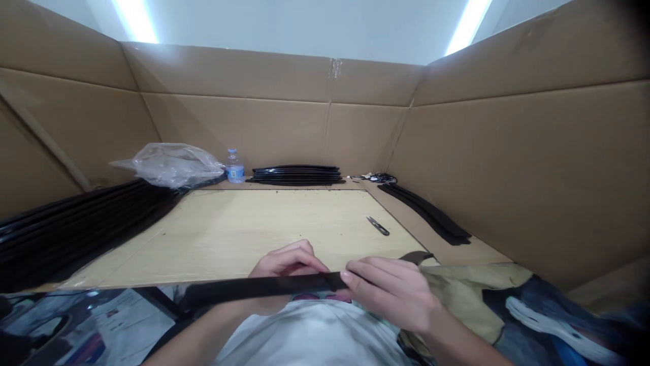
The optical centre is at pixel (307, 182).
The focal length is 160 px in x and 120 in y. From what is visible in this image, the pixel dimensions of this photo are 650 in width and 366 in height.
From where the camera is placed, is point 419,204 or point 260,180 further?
point 260,180

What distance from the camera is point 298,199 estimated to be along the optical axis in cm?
61.6

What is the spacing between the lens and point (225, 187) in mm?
693

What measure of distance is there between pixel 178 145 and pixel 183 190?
9.05 inches

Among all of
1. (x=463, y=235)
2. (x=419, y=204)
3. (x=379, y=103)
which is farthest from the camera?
(x=379, y=103)

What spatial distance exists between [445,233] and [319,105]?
2.399 feet

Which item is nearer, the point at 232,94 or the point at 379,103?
the point at 232,94

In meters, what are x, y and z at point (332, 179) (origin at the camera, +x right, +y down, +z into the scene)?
(0.121, -0.017, 0.784)

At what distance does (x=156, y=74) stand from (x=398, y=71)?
88.3 centimetres

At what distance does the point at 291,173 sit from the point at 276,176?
0.239 feet

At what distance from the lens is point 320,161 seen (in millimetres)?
822

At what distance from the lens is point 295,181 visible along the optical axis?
0.75 m

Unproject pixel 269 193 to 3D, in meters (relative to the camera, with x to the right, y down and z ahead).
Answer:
(-0.158, 0.060, 0.655)

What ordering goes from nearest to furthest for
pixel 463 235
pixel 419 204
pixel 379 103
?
pixel 463 235
pixel 419 204
pixel 379 103

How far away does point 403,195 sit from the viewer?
0.67 metres

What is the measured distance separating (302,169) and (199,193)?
1.467ft

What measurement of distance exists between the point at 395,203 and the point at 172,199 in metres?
0.82

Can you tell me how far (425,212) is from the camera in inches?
21.44

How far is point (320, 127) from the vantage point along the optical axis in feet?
2.37

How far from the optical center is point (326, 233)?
1.426ft

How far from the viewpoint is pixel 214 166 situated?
23.20 inches

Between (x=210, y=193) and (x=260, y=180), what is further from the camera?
(x=260, y=180)

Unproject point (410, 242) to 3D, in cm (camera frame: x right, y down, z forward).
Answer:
(26.3, 20.6, 41.1)
